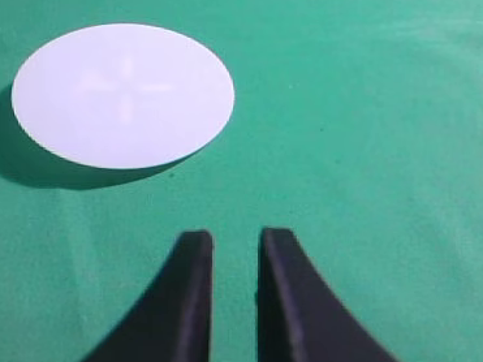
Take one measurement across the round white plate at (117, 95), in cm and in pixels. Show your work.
Actual size: about 11.5 cm
Opposite edges: (12, 96), (233, 96)
Apparent size = 233 - 12 = 221 px
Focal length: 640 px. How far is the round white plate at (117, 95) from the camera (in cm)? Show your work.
Depth = focal length * actual size / apparent size = 640 * 11.5 / 221 = 33.3 cm
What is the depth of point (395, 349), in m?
0.233
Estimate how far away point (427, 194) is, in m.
0.287
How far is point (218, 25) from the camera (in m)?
0.401
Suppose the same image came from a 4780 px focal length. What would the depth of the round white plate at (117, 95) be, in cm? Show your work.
Depth = focal length * actual size / apparent size = 4780 * 11.5 / 221 = 248.7 cm
